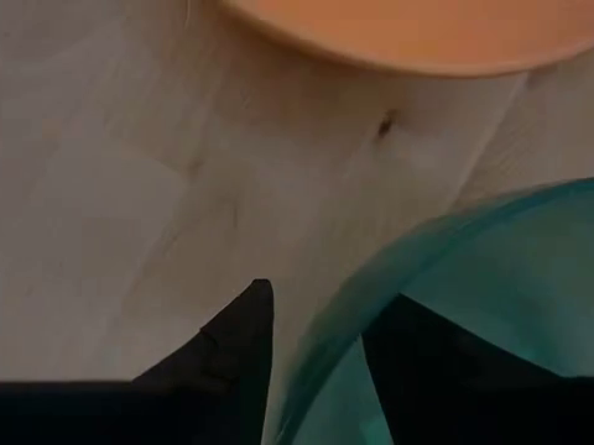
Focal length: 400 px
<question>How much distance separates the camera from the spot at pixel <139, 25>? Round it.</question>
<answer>13 cm</answer>
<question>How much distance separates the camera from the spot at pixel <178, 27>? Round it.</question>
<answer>13 cm</answer>
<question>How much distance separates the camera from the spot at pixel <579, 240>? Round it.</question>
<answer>14 cm</answer>
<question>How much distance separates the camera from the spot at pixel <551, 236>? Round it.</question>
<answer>14 cm</answer>
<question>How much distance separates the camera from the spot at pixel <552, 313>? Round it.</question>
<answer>15 cm</answer>
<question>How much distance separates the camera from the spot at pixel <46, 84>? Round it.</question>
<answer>12 cm</answer>
